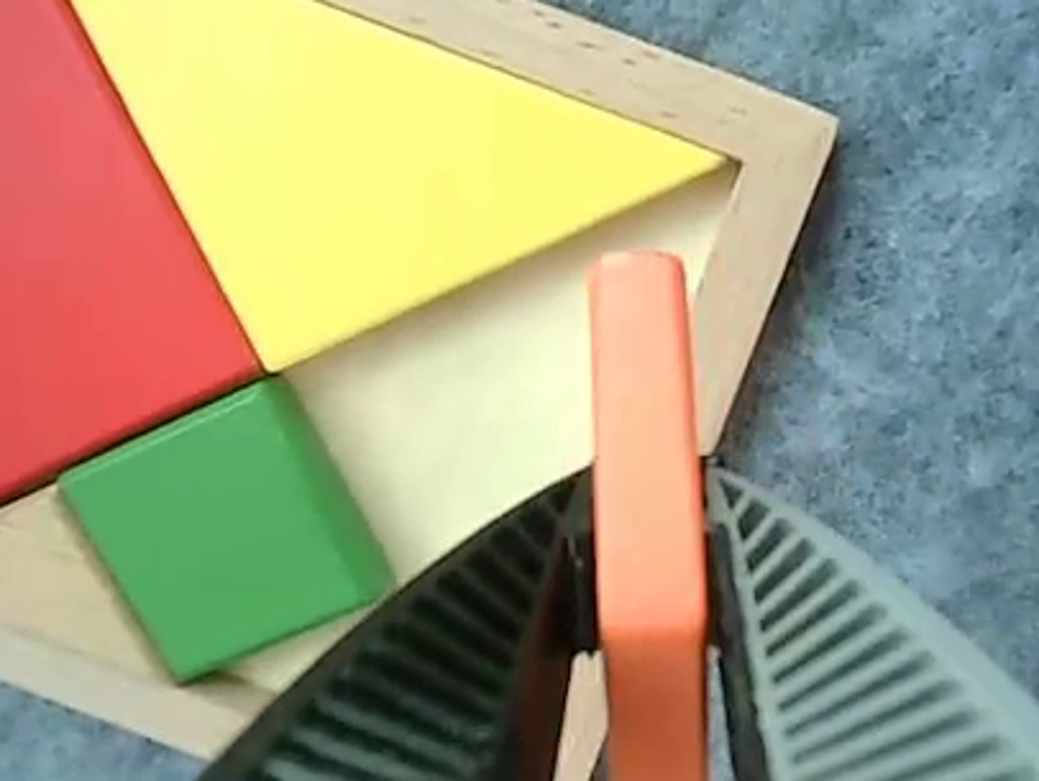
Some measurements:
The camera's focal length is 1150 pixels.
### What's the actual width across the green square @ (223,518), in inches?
~1.5in.

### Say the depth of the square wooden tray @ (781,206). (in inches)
~5.8in.

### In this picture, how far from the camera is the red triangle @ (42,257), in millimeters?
~159mm.

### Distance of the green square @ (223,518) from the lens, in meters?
~0.164m.

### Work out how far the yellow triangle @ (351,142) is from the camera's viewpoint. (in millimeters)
~151mm.

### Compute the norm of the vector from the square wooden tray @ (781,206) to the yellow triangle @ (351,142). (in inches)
~2.2in.

